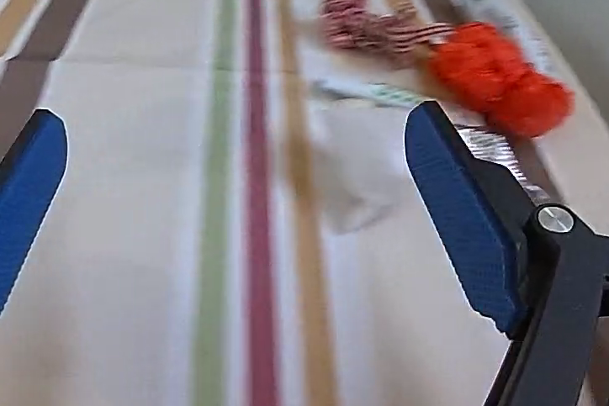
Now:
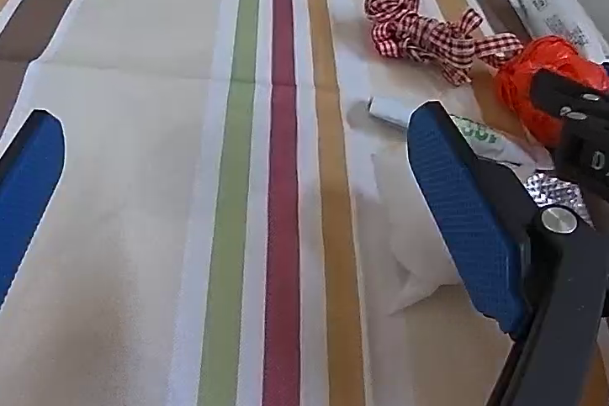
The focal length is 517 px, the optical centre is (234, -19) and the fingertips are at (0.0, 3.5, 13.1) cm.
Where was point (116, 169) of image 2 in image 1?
[113, 163]
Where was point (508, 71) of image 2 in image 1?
[443, 52]
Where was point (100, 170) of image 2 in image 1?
[99, 165]
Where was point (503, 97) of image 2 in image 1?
[439, 74]
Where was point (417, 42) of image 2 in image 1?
[363, 33]
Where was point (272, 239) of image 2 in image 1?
[250, 209]
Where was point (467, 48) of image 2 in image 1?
[404, 34]
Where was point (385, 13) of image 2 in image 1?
[337, 11]
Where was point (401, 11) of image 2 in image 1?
[349, 9]
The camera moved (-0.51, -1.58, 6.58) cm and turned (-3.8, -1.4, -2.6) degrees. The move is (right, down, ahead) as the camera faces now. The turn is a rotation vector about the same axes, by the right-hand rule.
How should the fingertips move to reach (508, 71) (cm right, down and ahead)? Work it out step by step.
Same point in image 1: (443, 52)
Lens distortion: too large to triangulate
Depth ≈ 22.5 cm
Right of the camera ≈ 13.4 cm
Down from the camera ≈ 4.4 cm
From the fingertips = (right, down, depth) - fingertips = (13.4, 4.4, 22.5) - (0.0, 3.5, 13.1) = (13.4, 0.9, 9.4) cm
Between the fingers? no
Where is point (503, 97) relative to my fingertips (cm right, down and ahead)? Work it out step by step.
Same point in image 1: (439, 74)
Lens distortion: too large to triangulate
Depth ≈ 24.3 cm
Right of the camera ≈ 14.3 cm
Down from the camera ≈ 6.2 cm
From the fingertips = (right, down, depth) - fingertips = (14.3, 6.2, 24.3) - (0.0, 3.5, 13.1) = (14.3, 2.7, 11.2) cm
Between the fingers? no
